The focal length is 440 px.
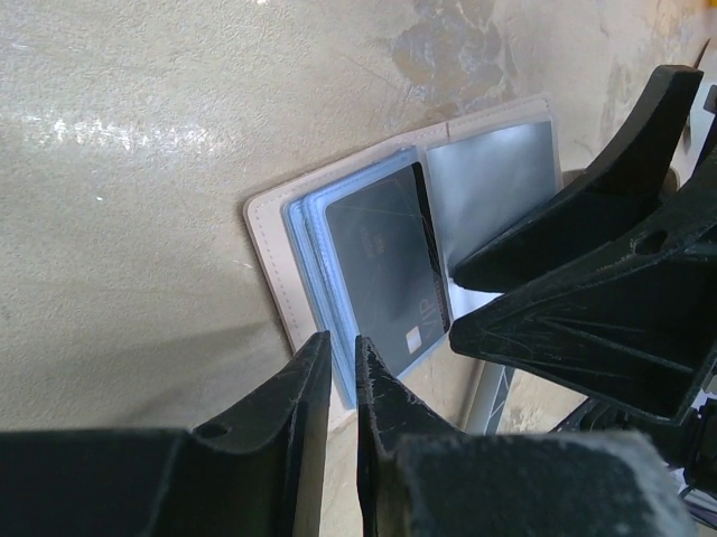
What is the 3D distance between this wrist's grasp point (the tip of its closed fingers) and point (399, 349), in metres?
0.051

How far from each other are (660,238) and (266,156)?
0.412 feet

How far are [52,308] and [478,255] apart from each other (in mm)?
163

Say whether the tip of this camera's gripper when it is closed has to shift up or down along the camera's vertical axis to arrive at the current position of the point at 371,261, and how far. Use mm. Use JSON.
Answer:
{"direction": "up", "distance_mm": 29}

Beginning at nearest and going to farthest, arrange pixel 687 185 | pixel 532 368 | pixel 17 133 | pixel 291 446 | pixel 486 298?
pixel 291 446 < pixel 17 133 < pixel 687 185 < pixel 532 368 < pixel 486 298

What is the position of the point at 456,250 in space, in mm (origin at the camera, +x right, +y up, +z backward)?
(43, 10, -206)

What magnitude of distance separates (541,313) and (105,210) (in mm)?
141

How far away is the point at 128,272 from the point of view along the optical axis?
12.4cm

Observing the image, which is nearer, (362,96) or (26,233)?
(26,233)

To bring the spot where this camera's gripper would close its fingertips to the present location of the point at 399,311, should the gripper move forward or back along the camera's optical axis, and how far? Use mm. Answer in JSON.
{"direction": "forward", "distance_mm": 41}

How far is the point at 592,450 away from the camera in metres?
0.032

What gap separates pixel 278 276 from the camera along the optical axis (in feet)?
0.519

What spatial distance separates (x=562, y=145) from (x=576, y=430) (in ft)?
0.857

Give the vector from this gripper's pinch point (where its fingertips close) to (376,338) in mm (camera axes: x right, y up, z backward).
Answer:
(13, -3, -33)

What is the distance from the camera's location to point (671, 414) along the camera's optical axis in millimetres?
145

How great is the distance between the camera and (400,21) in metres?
0.177

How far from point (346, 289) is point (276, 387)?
0.074 m

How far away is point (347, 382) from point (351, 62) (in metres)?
0.126

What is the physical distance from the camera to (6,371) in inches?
4.31

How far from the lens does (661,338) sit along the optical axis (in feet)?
0.468

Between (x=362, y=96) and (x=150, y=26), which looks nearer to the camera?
(x=150, y=26)

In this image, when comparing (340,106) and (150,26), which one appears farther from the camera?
(340,106)

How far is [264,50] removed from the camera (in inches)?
5.53

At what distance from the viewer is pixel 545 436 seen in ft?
0.107

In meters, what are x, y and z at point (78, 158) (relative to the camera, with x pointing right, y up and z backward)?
(-0.074, 0.030, -0.112)

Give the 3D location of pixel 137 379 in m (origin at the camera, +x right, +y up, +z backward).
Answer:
(-0.069, -0.033, -0.131)

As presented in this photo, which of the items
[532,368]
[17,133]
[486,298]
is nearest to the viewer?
[17,133]
